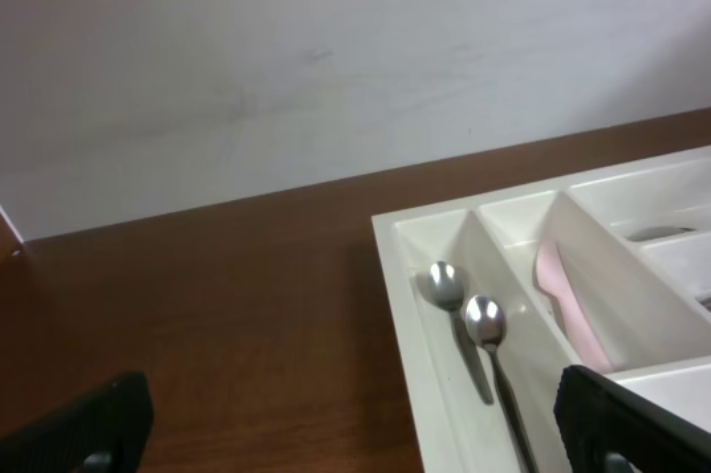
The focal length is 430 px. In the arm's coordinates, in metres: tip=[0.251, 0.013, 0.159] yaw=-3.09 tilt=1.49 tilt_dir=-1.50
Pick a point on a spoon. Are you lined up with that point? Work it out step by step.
Spoon: at (483, 312)
Spot straight below the gripper: below the image
Gap right in the image ≈ 0.065 m
Gap up in the image ≈ 0.177 m
Image right, in the arm's axes = (cos(yaw), sin(yaw)) = (cos(-3.09), sin(-3.09)) = (-0.999, -0.052)
Image up, in the arm's axes = (-sin(yaw), cos(yaw)) = (0.052, -0.999)
Move = gap right * image right + gap up * image up = 0.065 * (-0.999, -0.052) + 0.177 * (0.052, -0.999) = (-0.056, -0.180) m
New position = tip + move = (0.251, 0.013) + (-0.056, -0.180) = (0.195, -0.167) m
Distance to move = sqrt((-0.056)^2 + (-0.180)^2) = 0.189 m
Lined up (within 0.02 m)? 0.189 >= 0.02, so no
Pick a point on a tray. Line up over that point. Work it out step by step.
Tray: at (705, 372)
Spot straight below the gripper: below the image
Gap right in the image ≈ 0.158 m
Gap up in the image ≈ 0.089 m
Image right, in the arm's axes = (cos(yaw), sin(yaw)) = (cos(-3.09), sin(-3.09)) = (-0.999, -0.052)
Image up, in the arm's axes = (-sin(yaw), cos(yaw)) = (0.052, -0.999)
Move = gap right * image right + gap up * image up = 0.158 * (-0.999, -0.052) + 0.089 * (0.052, -0.999) = (-0.153, -0.097) m
New position = tip + move = (0.251, 0.013) + (-0.153, -0.097) = (0.098, -0.084) m
Distance to move = sqrt((-0.153)^2 + (-0.097)^2) = 0.181 m
Lined up before moving (within 0.02 m)? 0.181 >= 0.02, so no
